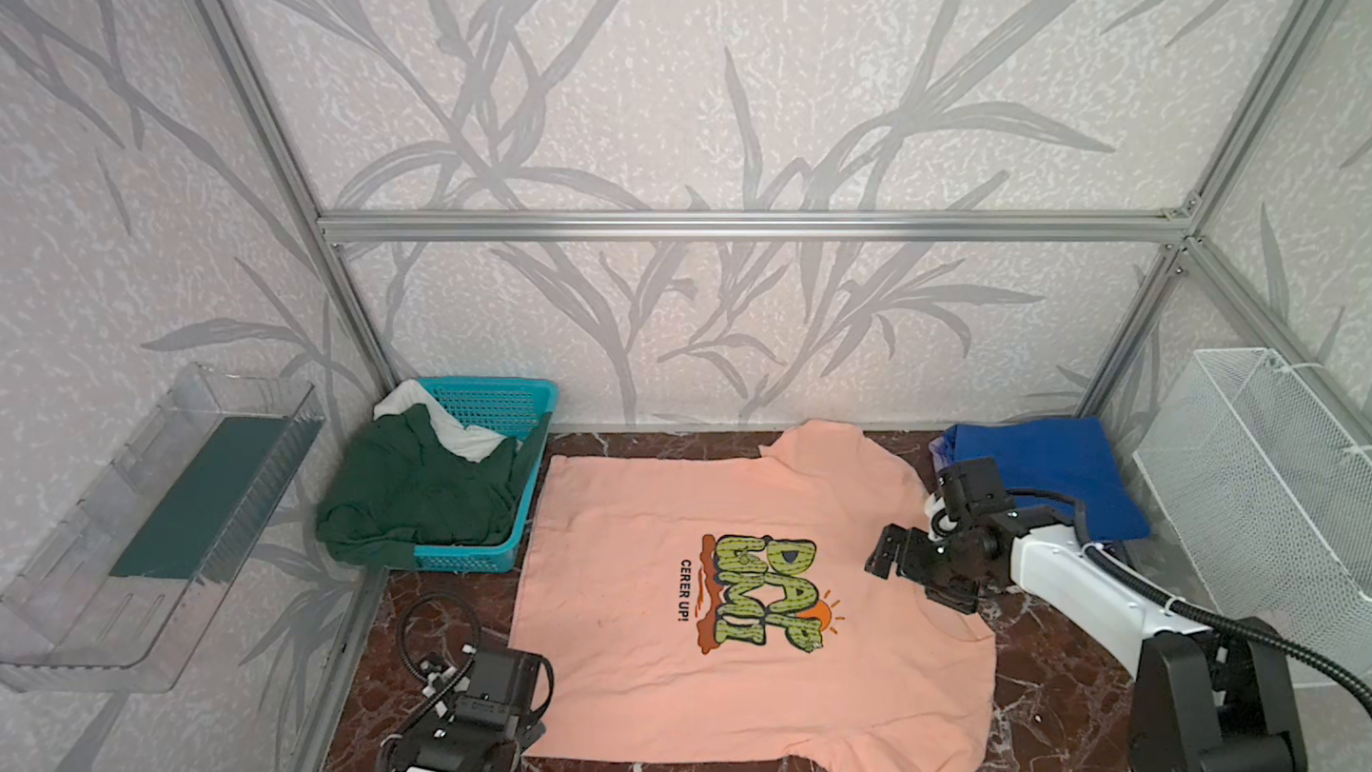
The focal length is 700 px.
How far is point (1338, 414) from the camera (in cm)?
74.0
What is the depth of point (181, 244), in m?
0.755
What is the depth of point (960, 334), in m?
1.149
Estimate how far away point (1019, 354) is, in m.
1.180
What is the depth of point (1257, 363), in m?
0.829
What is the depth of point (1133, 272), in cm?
105.5
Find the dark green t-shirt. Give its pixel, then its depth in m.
(390, 489), 1.058 m
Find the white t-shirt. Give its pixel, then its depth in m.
(474, 443), 1.210 m
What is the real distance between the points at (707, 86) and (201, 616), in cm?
79.1
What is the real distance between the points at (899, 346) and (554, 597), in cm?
68.6
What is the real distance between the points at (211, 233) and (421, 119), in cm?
28.0
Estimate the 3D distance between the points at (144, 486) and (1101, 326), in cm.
129.4
